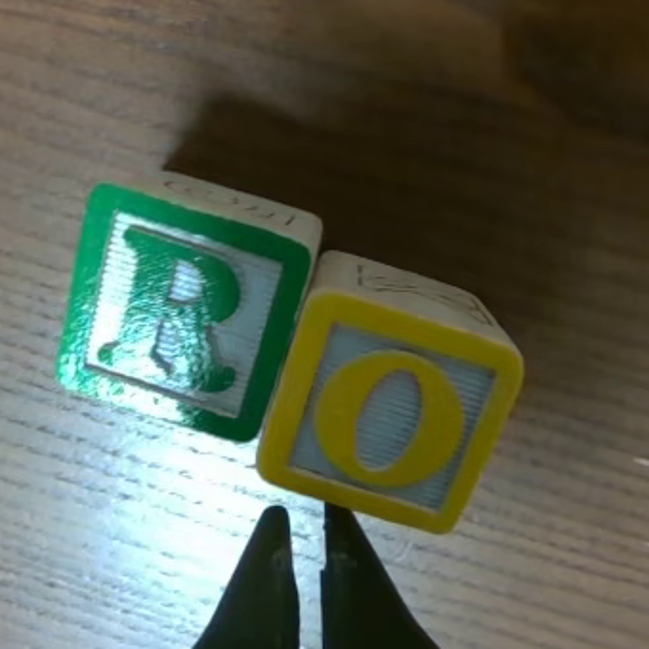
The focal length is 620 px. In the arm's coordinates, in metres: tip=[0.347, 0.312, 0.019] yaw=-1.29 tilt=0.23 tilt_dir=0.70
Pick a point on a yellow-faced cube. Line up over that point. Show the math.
Yellow-faced cube: at (399, 382)
Going straight down, the gripper lands at: (302, 480)
Offset right in the picture ≈ 0.015 m
Offset up in the picture ≈ 0.031 m
Picture right, in the arm's axes = (cos(yaw), sin(yaw)) = (cos(-1.29), sin(-1.29)) = (0.277, -0.961)
Picture up, in the arm's axes = (-sin(yaw), cos(yaw)) = (0.961, 0.277)
Move = offset right × picture right + offset up × picture up = 0.015 × (0.277, -0.961) + 0.031 × (0.961, 0.277) = (0.034, -0.006) m
Goal = tip + move = (0.347, 0.312) + (0.034, -0.006) = (0.381, 0.306) m
Distance to move = √(0.034² + (-0.006)²) = 0.035 m
Lined up to begin with (within 0.02 m)? 0.035 ≥ 0.02, so no
